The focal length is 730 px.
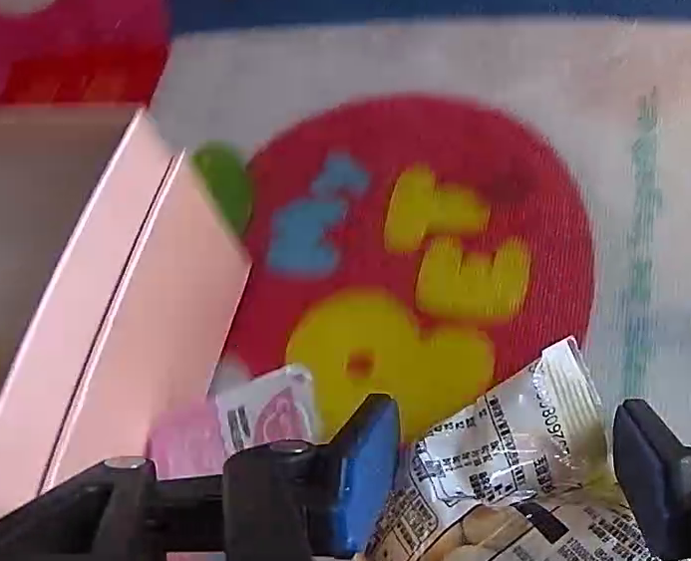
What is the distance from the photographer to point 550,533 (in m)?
0.12

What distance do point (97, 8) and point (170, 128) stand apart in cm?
7.2

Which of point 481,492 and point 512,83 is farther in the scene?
point 512,83

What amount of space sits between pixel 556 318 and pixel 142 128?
11.1 centimetres

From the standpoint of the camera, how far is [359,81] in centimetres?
23.9

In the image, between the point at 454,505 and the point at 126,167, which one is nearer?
the point at 454,505

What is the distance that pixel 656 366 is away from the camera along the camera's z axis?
0.17m

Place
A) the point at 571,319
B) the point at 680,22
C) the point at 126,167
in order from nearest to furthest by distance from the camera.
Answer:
the point at 126,167
the point at 571,319
the point at 680,22

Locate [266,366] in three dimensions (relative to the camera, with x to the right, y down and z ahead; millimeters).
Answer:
(-21, 23, 199)

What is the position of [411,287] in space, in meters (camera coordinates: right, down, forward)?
(0.018, 0.002, 0.200)

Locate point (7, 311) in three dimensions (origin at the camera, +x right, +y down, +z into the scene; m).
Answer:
(-0.110, 0.011, 0.223)

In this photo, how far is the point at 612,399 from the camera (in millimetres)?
169

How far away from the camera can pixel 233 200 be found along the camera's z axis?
23.4cm

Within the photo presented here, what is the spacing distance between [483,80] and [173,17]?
12.6cm

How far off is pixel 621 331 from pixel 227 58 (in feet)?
0.56

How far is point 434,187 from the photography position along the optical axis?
21.3 centimetres

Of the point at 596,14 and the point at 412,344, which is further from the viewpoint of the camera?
the point at 596,14

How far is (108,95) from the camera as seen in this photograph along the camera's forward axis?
0.28m

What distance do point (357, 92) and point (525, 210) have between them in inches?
2.87

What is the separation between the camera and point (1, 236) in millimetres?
223

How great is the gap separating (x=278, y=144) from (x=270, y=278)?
0.05m

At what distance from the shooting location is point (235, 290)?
209 millimetres

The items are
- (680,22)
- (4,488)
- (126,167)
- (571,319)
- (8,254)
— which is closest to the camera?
(4,488)
